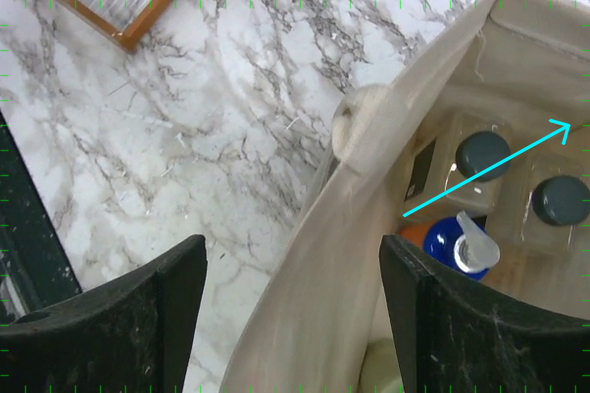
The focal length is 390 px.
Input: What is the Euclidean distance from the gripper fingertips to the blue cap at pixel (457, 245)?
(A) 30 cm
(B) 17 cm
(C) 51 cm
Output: B
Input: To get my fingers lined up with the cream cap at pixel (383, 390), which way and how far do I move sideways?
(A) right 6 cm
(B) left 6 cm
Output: A
